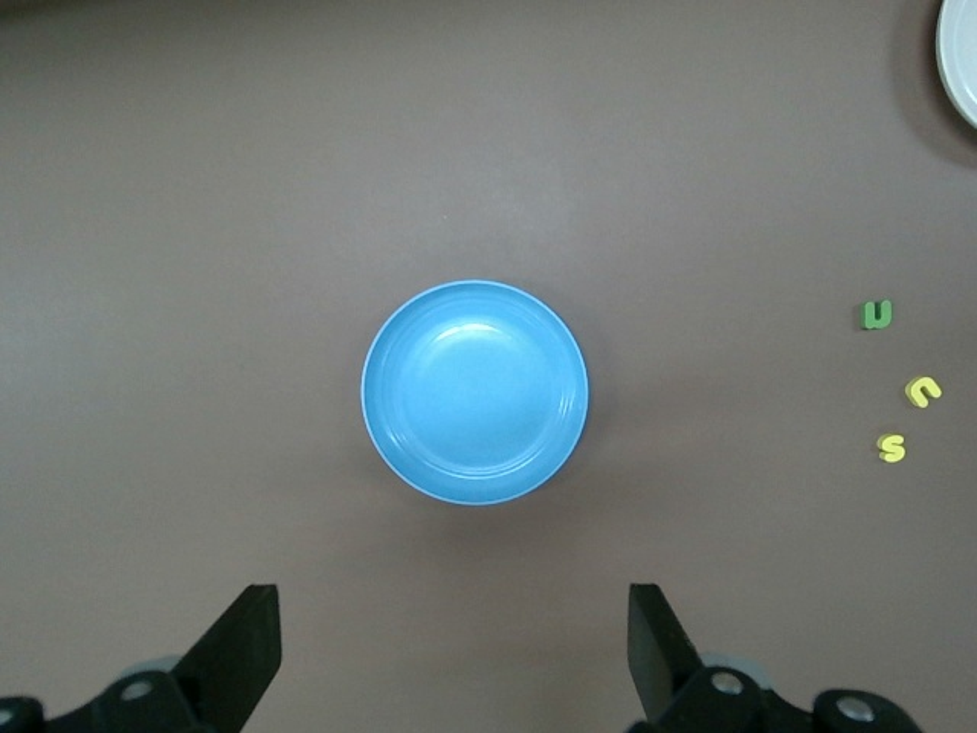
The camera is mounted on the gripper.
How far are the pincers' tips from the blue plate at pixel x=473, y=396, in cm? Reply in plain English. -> The separation between the fingertips and the blue plate at pixel x=473, y=396 measures 36.9 centimeters.
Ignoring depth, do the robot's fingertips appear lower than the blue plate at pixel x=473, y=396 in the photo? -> Yes.
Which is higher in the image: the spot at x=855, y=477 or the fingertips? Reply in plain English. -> The spot at x=855, y=477 is higher in the image.
